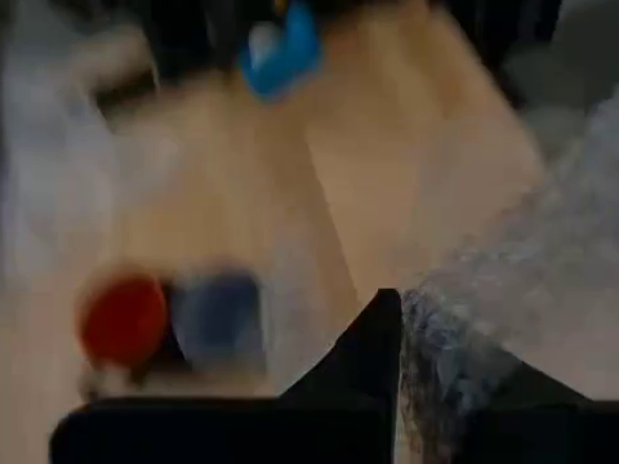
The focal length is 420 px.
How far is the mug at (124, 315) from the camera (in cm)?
39.1
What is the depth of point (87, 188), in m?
0.561
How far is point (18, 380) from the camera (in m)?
0.477
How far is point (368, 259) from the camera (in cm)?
45.6
